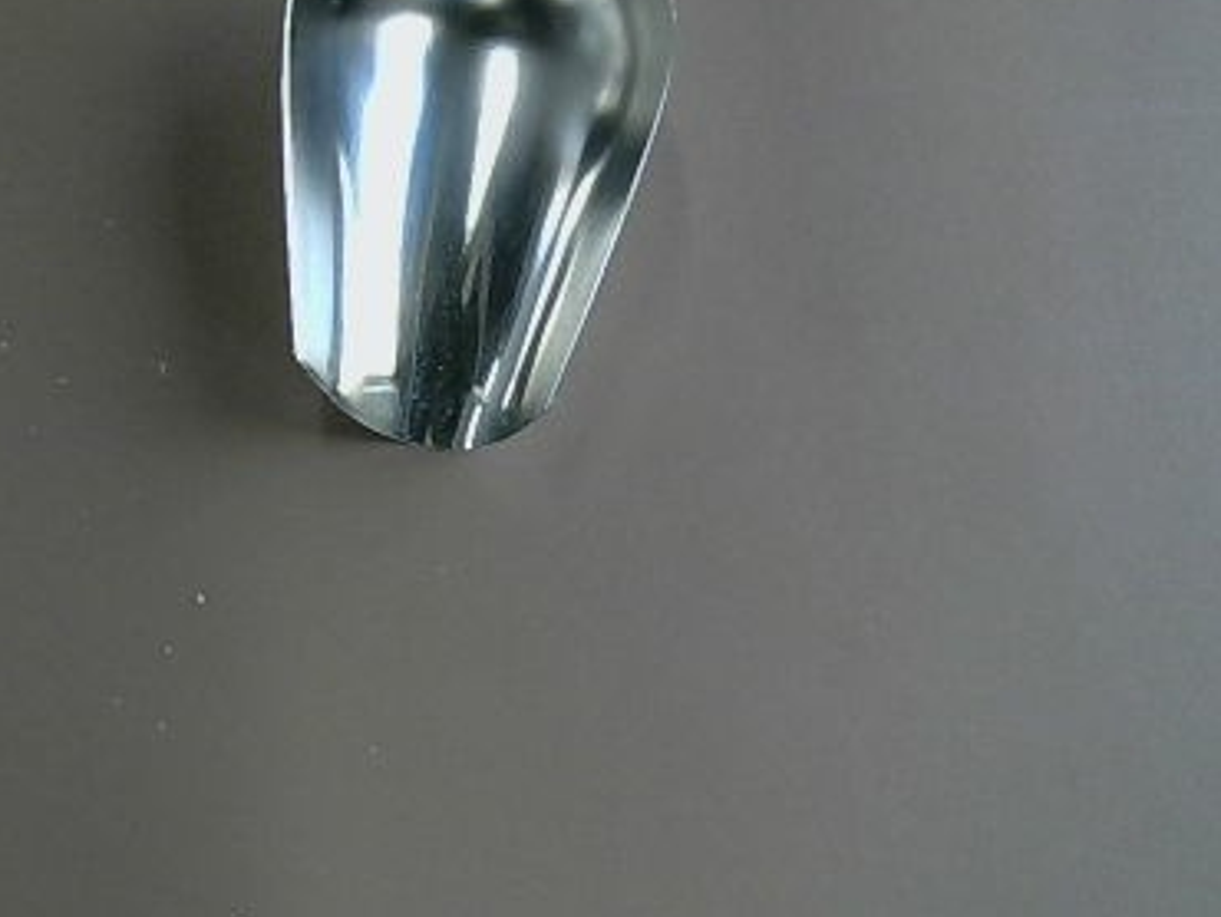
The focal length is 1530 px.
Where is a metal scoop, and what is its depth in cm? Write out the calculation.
Pixel: (480, 18)
Opposite edges: (285, 146), (648, 146)
Apparent span = 648 - 285 = 363 px
Actual span ~ 9.1 cm
Distance from the camera = focal length * actual span / apparent span = 1530 * 9.1 / 363 = 38.4 cm
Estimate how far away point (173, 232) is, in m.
0.413
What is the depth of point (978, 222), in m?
0.415
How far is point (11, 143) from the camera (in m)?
0.414
